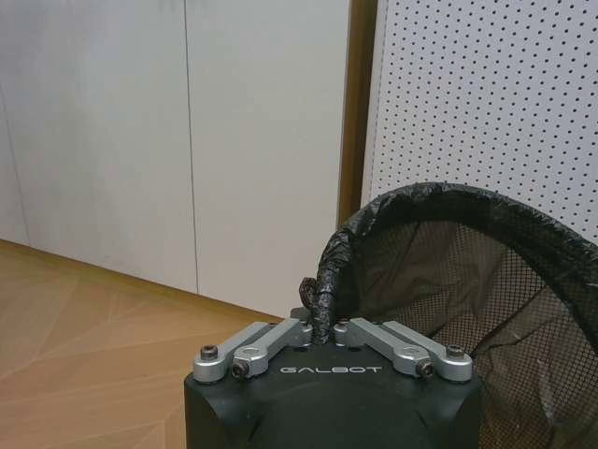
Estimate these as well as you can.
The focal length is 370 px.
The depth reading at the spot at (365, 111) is 729mm.
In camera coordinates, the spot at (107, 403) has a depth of 730mm.
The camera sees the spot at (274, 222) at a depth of 863mm.
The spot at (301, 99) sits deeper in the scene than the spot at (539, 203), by 156mm.
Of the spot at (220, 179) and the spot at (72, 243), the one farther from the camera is the spot at (72, 243).
